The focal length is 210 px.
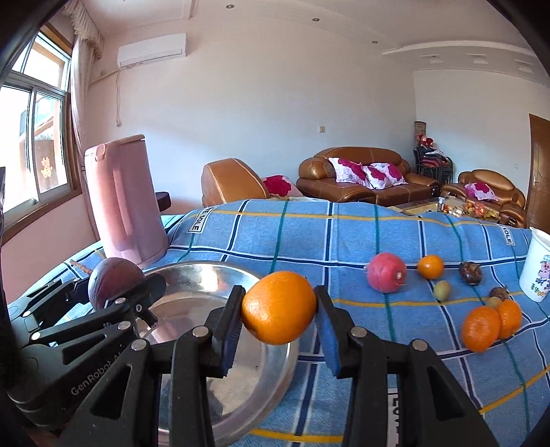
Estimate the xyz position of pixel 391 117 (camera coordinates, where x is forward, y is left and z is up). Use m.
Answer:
(2.916, -2.023, 2.115)

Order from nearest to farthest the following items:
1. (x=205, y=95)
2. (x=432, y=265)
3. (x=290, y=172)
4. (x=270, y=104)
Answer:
(x=432, y=265) → (x=205, y=95) → (x=270, y=104) → (x=290, y=172)

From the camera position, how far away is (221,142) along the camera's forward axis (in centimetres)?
214.3

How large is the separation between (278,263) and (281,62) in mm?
2802

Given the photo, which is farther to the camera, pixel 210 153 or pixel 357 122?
pixel 357 122

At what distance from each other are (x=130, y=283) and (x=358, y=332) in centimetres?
13.4

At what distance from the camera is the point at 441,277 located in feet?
0.771

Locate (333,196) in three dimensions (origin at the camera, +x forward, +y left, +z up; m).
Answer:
(2.003, -0.549, 0.393)

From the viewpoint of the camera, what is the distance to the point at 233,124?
212.0cm

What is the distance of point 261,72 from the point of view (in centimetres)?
197.1

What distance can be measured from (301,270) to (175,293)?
0.173 m

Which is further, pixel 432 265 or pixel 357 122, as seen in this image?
pixel 357 122

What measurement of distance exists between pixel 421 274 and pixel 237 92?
2523mm

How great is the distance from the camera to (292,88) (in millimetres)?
2185

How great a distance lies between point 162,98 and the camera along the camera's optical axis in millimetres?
1668

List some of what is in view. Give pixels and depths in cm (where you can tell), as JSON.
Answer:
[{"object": "orange", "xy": [278, 306], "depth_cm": 9.2}, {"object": "white cup", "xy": [536, 268]}, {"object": "blue plaid cloth", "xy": [309, 234], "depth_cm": 32.4}]

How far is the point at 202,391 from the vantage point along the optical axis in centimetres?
4.8

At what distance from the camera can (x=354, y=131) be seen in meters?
2.728
